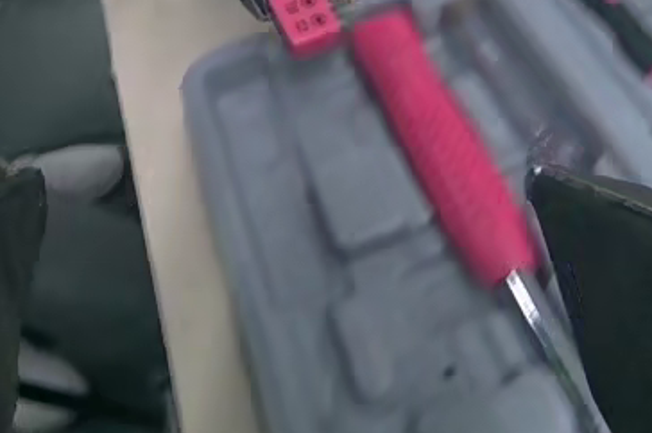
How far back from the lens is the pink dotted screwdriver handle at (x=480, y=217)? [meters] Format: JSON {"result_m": 0.196}
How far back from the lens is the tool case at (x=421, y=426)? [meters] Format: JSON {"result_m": 0.177}
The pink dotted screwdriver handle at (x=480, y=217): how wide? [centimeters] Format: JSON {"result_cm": 2.2}
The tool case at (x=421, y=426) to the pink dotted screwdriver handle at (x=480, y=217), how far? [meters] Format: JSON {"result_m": 0.058}
